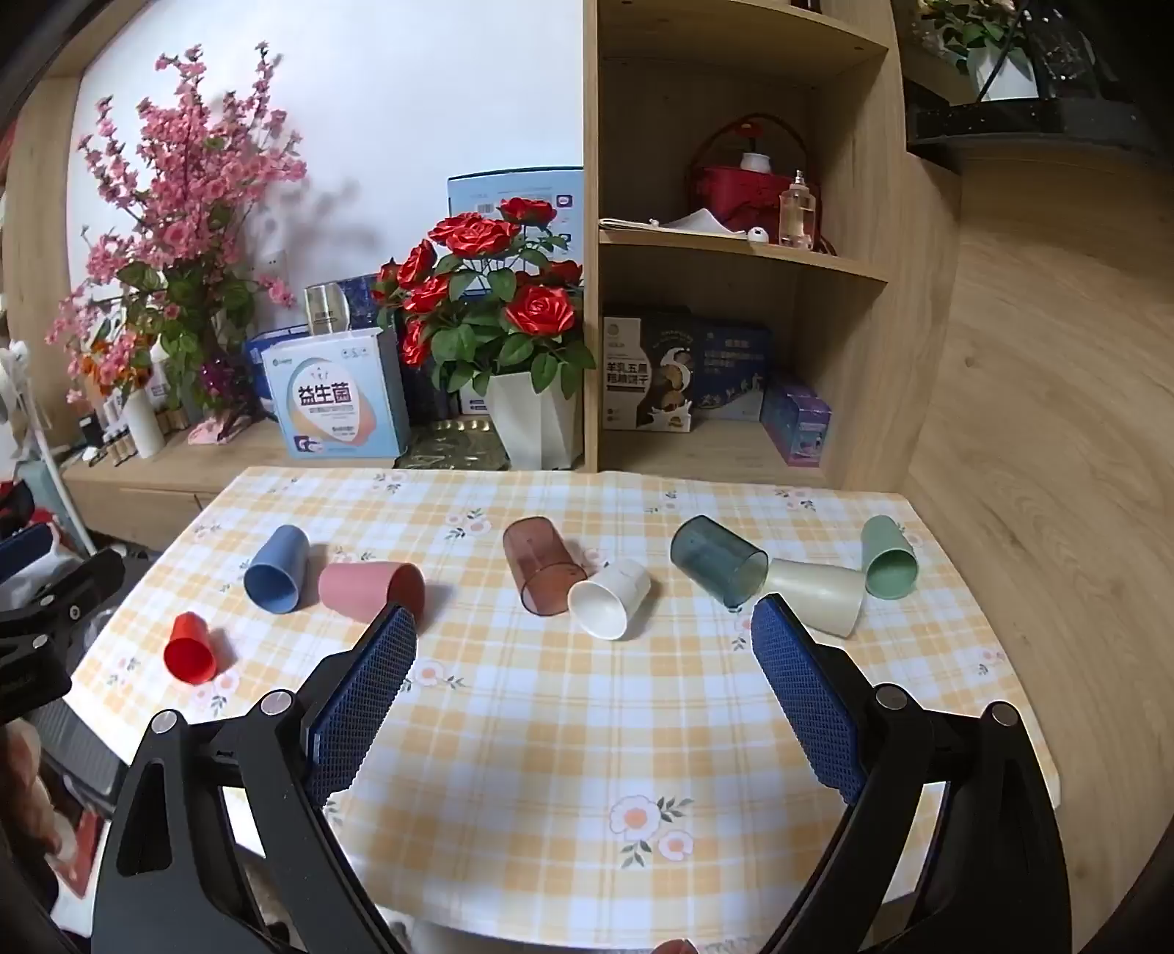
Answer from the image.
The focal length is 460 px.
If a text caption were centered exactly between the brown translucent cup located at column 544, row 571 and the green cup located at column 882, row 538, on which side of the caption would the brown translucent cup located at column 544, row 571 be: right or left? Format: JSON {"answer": "left"}
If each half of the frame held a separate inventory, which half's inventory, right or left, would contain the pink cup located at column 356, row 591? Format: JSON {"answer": "left"}
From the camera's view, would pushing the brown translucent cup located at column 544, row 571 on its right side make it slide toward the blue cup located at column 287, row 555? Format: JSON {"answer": "yes"}
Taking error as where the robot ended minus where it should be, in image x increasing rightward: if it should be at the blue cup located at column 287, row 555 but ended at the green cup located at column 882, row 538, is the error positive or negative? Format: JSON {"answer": "positive"}
